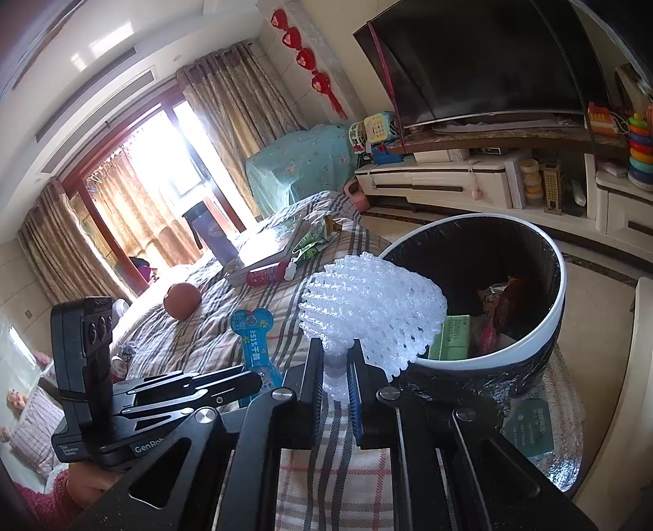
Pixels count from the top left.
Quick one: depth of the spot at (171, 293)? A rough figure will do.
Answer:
about 49cm
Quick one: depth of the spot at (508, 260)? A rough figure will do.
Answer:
about 24cm
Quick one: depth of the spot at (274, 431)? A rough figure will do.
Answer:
about 6cm
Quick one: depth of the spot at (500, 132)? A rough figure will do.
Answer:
about 70cm
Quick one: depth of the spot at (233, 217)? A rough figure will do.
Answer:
about 254cm
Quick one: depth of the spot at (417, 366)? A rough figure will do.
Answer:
about 15cm
